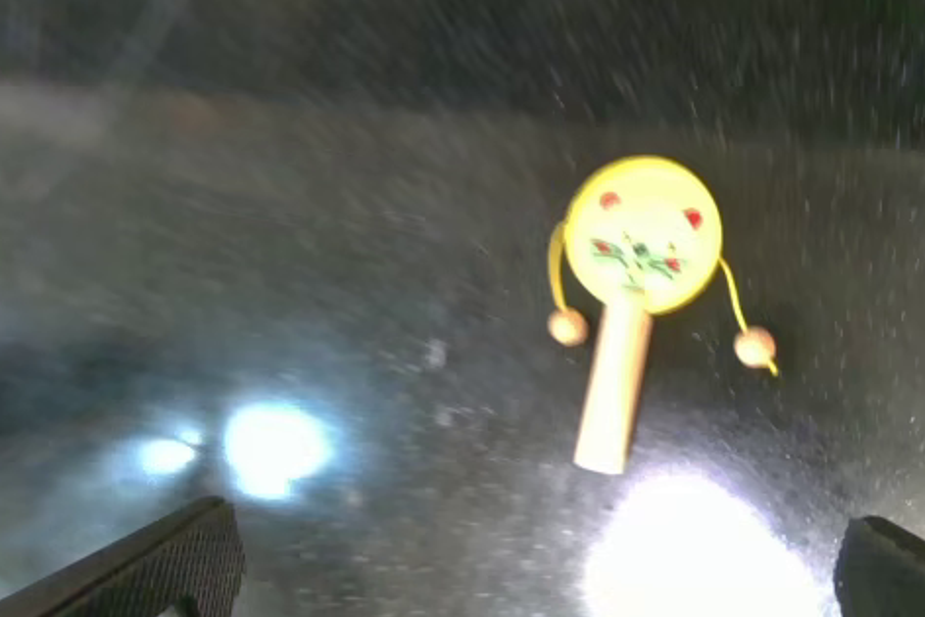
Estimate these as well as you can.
Operator: To put the tan handle at the image centre by turning the camera, should the camera turn right or left?
(1) left (2) right
Robot: 2
Operator: If the tan handle were pushed to the left in the image, would it end up nearer the photo's centre?
(1) yes (2) no
Robot: 1
